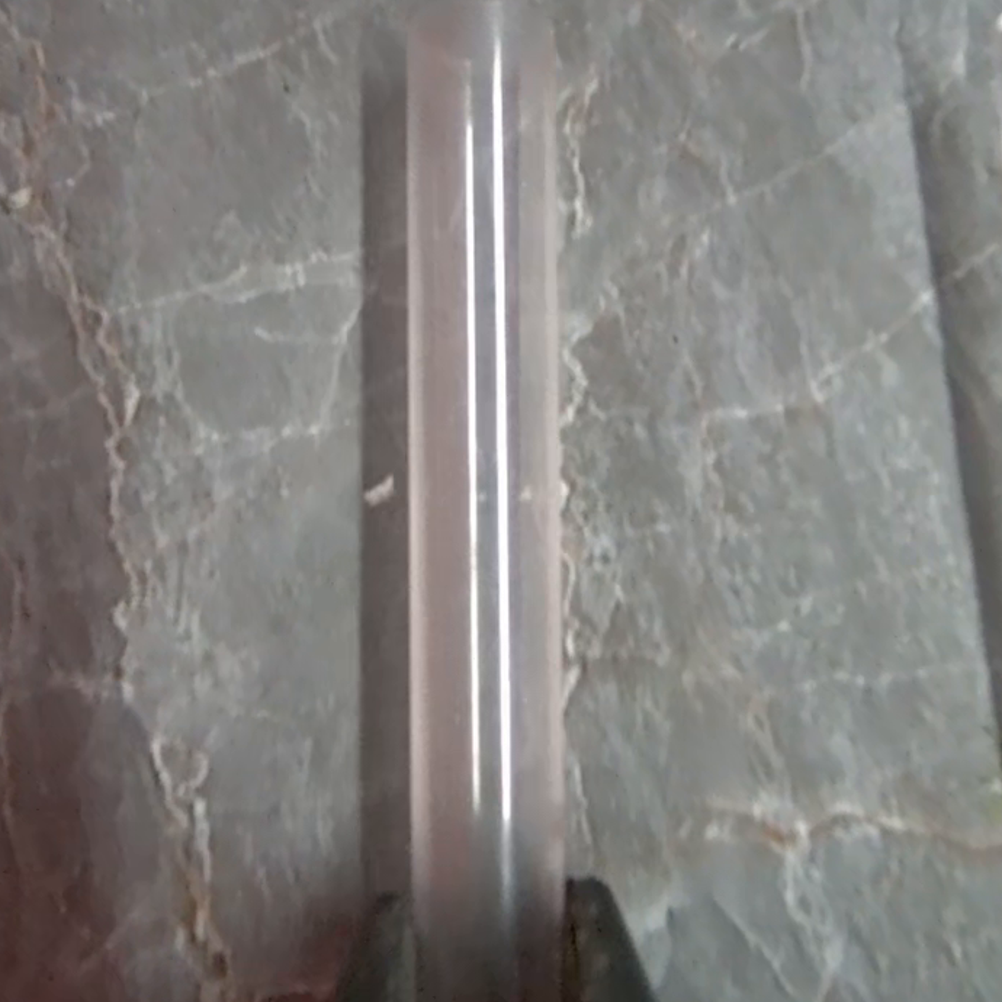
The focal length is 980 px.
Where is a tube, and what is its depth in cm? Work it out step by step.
Pixel: (484, 54)
Endpoints: (412, 630), (560, 630)
Apparent size = 560 - 412 = 148 px
Actual size: about 1.5 cm
Distance = focal length * actual size / apparent size = 980 * 1.5 / 148 = 9.9 cm
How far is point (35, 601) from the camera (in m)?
0.11
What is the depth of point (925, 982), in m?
0.09
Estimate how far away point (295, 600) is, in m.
0.11
